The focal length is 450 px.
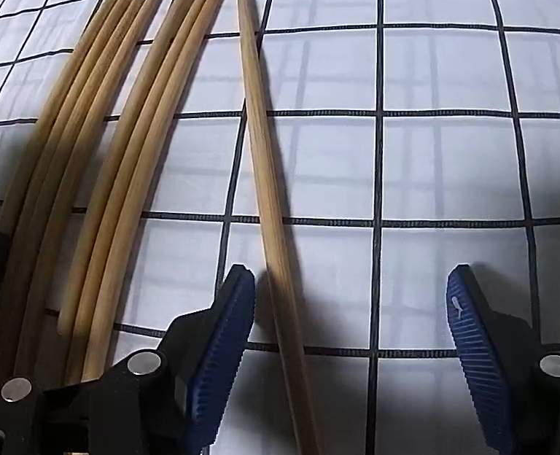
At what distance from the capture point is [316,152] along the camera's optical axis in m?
0.14

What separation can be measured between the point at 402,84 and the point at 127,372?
4.92 inches

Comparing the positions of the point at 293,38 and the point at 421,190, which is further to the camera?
the point at 293,38

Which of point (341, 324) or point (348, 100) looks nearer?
point (341, 324)

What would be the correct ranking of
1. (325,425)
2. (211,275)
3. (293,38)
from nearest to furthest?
(325,425)
(211,275)
(293,38)

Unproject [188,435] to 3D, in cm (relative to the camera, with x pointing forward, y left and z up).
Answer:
(7.3, 1.7, -3.7)

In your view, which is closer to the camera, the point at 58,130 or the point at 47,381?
the point at 47,381

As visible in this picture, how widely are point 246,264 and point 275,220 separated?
1.6 cm

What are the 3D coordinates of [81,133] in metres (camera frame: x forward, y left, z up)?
(0.167, 0.082, 0.036)

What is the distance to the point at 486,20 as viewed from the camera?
147 millimetres

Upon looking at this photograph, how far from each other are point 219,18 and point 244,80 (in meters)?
0.04

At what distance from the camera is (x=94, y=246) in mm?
148

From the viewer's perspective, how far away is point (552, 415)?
6.3 centimetres

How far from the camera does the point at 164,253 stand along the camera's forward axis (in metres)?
0.14

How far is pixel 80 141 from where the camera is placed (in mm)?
166

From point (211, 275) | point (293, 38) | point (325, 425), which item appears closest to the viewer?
point (325, 425)

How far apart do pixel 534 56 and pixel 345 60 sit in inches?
2.84

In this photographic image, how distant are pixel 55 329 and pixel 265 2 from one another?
0.15m

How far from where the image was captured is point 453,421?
110 mm

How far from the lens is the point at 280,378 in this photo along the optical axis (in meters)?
0.12

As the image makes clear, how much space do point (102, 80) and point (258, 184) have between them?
3.61 inches

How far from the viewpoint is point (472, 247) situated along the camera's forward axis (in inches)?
4.87

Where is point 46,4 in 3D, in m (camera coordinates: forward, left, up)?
(0.212, 0.142, 0.122)
